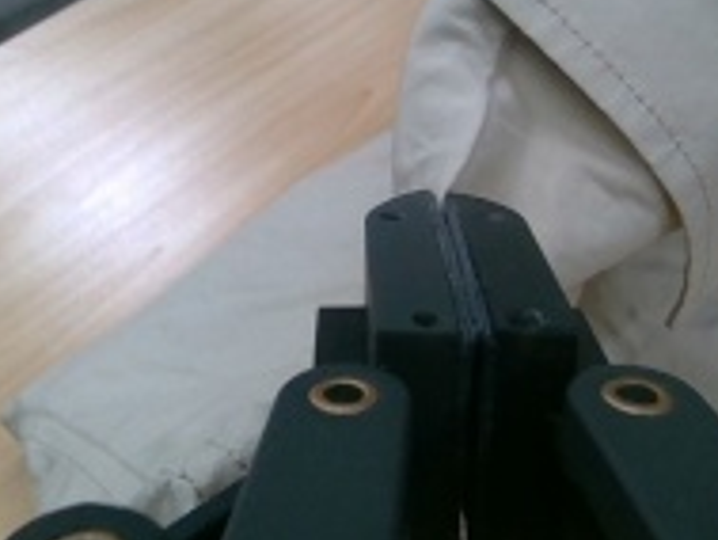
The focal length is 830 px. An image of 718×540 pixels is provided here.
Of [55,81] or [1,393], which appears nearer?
[1,393]

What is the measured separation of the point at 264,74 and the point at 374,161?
0.290 ft

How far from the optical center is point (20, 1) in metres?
1.947

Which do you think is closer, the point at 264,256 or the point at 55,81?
the point at 264,256

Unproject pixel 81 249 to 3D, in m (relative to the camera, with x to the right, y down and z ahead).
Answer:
(-0.092, -0.007, 0.275)

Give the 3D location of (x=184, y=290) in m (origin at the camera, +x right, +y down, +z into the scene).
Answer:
(-0.051, 0.006, 0.241)

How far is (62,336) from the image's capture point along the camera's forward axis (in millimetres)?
250

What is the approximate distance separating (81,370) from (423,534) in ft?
0.530

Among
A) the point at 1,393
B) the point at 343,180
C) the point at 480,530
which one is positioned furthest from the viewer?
the point at 343,180

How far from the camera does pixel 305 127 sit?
29.8 centimetres

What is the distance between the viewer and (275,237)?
24.8 cm

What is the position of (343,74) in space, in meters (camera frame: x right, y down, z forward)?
(-0.006, -0.077, 0.318)

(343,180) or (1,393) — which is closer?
(1,393)

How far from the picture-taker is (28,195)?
0.991 feet

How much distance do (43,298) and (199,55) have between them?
13.5cm

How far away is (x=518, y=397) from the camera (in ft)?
0.258

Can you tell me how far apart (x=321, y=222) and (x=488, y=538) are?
17.3 centimetres

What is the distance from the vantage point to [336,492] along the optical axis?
0.203 ft

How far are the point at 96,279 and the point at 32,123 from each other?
10.8 cm

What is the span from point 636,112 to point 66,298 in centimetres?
19.7

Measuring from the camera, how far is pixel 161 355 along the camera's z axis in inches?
8.74

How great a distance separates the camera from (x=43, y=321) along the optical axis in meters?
0.256

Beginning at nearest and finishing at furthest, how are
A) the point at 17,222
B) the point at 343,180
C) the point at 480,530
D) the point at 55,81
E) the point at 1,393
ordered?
the point at 480,530 → the point at 1,393 → the point at 343,180 → the point at 17,222 → the point at 55,81
